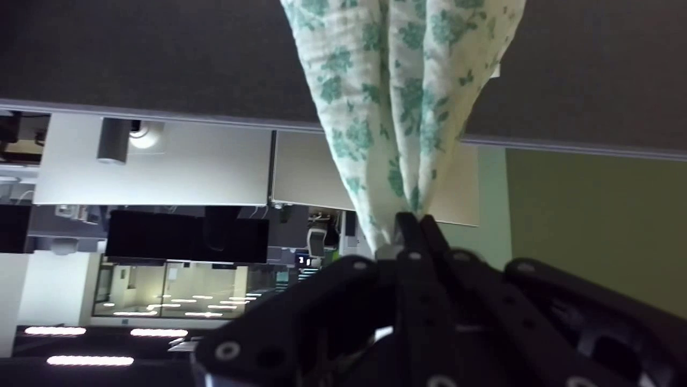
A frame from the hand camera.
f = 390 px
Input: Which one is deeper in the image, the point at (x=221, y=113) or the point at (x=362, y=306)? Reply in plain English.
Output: Between the point at (x=362, y=306) and the point at (x=221, y=113), the object deeper in the scene is the point at (x=221, y=113).
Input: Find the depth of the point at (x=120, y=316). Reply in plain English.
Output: The distance between the camera and the point at (x=120, y=316) comes out to 190.4 inches.
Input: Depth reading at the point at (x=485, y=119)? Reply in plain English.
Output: The point at (x=485, y=119) appears at a camera distance of 26.6 inches.
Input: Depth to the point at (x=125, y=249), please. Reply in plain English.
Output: From the lens, the point at (x=125, y=249) is about 126.7 inches away.
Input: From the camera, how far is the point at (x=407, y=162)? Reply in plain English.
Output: From where the picture was taken, the point at (x=407, y=162) is about 6.6 inches away.
